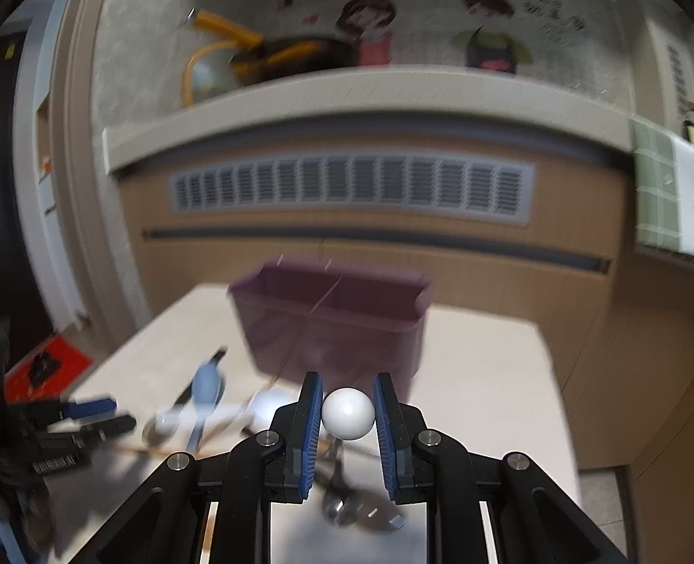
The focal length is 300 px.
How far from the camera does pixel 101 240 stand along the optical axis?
488 mm

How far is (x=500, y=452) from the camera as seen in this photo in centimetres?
20.4

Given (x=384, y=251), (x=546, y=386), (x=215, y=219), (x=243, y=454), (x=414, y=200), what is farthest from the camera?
(x=215, y=219)

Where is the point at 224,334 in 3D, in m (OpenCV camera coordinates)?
(-0.173, 0.072, 0.390)

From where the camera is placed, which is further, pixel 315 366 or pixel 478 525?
pixel 315 366

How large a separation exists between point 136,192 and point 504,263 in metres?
0.71

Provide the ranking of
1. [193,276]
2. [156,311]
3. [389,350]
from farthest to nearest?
[156,311], [193,276], [389,350]

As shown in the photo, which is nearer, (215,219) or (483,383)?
(483,383)

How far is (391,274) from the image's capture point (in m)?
0.29

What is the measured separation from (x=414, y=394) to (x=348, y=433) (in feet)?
0.66

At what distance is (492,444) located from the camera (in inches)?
8.41

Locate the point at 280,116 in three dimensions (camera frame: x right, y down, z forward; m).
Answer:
(-0.087, -0.223, 0.346)

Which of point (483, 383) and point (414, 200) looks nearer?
point (483, 383)

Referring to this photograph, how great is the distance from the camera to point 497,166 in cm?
31.6

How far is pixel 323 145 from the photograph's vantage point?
372mm

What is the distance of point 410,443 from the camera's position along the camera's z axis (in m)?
0.08

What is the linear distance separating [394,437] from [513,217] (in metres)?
0.35

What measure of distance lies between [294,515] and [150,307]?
2.237 ft

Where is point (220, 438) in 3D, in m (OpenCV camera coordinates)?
(-0.120, 0.145, 0.233)

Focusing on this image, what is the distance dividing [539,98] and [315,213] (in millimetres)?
339

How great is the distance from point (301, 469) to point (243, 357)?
11.95 inches

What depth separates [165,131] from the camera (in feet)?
1.30

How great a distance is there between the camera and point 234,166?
0.42 meters
